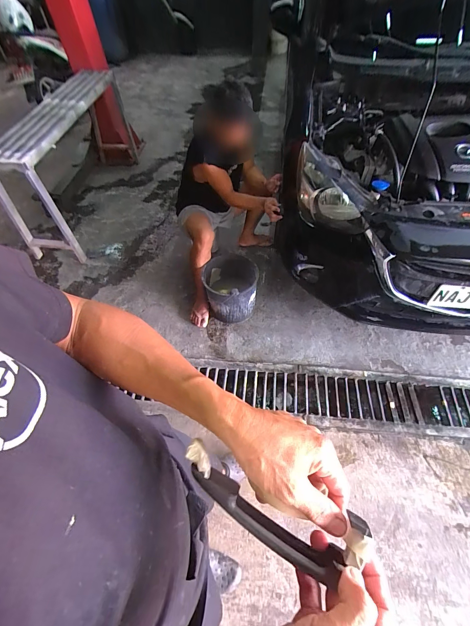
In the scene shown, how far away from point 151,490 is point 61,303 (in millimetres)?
216

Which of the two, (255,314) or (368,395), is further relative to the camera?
(255,314)

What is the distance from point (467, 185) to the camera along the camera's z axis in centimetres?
128.2

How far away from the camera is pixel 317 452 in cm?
26.9

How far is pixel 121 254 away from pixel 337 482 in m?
2.361

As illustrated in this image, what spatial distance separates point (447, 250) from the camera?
1.098 m

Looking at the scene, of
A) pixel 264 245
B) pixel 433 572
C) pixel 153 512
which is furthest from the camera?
pixel 264 245

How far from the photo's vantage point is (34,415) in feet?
0.719

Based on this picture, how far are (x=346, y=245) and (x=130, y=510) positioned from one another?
1293 mm

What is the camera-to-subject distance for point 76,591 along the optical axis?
0.696 feet

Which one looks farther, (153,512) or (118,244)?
(118,244)

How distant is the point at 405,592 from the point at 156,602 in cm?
123.0

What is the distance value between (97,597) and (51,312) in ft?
0.798

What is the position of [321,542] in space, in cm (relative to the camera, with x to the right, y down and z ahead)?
(8.4, 22.2, 28.1)

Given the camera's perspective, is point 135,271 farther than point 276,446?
Yes

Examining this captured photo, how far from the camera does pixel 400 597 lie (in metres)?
1.009

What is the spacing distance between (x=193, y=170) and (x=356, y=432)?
1680 mm

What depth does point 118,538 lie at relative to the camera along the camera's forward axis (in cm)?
24.5

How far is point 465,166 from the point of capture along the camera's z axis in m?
1.260

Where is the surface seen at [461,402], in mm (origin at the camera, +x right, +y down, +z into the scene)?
(1226, 485, 1592)

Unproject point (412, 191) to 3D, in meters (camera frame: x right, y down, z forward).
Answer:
(0.796, -0.547, 1.336)

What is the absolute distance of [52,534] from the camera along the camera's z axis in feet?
0.686

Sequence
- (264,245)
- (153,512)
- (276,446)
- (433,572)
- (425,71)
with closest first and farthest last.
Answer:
(276,446)
(153,512)
(433,572)
(425,71)
(264,245)
